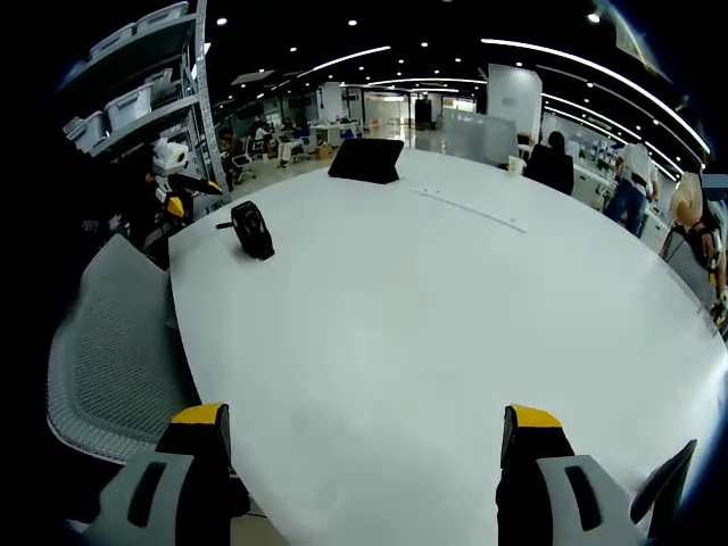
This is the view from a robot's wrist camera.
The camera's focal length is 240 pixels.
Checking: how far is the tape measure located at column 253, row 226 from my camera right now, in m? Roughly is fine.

The camera is 0.36 meters from the tape measure located at column 253, row 226.

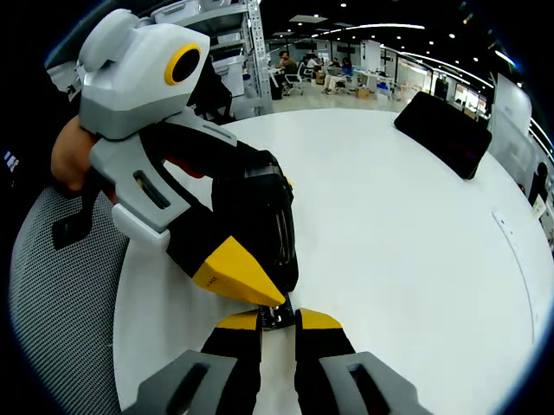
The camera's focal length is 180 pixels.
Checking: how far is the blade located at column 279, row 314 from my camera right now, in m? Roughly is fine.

The camera is 0.11 meters from the blade located at column 279, row 314.

